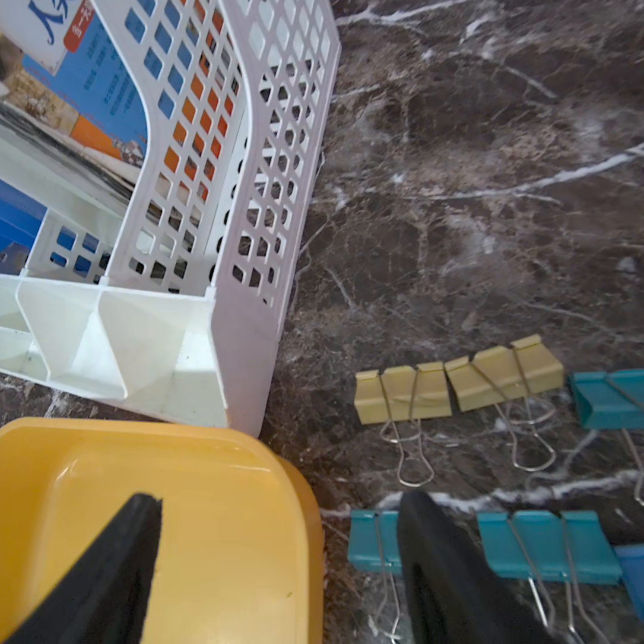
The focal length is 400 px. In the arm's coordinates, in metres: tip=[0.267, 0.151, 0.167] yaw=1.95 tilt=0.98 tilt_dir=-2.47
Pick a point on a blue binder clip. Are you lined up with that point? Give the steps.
Blue binder clip: pixel (373, 546)
Going straight down, the gripper lands at: (386, 506)
Offset right in the picture ≈ -0.005 m
Offset up in the picture ≈ -0.017 m
Picture right, in the arm's axes = (cos(yaw), sin(yaw)) = (cos(1.95), sin(1.95)) = (-0.370, 0.929)
Picture up, in the arm's axes = (-sin(yaw), cos(yaw)) = (-0.929, -0.370)
Move = offset right · picture right + offset up · picture up = -0.005 · (-0.370, 0.929) + (-0.017) · (-0.929, -0.370) = (0.018, 0.002) m
Goal = tip + move = (0.267, 0.151) + (0.018, 0.002) = (0.285, 0.153) m
Length of the move = √(0.018² + 0.002²) = 0.018 m
Lined up (within 0.02 m)? 0.018 < 0.02, so yes
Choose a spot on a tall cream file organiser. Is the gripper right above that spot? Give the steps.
Tall cream file organiser: pixel (187, 264)
Going straight down, the gripper lands at: (386, 506)
Offset right in the picture ≈ -0.128 m
Offset up in the picture ≈ 0.157 m
Picture right, in the arm's axes = (cos(yaw), sin(yaw)) = (cos(1.95), sin(1.95)) = (-0.370, 0.929)
Picture up, in the arm's axes = (-sin(yaw), cos(yaw)) = (-0.929, -0.370)
Move = offset right · picture right + offset up · picture up = -0.128 · (-0.370, 0.929) + 0.157 · (-0.929, -0.370) = (-0.098, -0.177) m
Goal = tip + move = (0.267, 0.151) + (-0.098, -0.177) = (0.169, -0.026) m
Length of the move = √((-0.098)² + (-0.177)²) = 0.202 m
Lined up (within 0.02 m)? 0.202 ≥ 0.02, so no
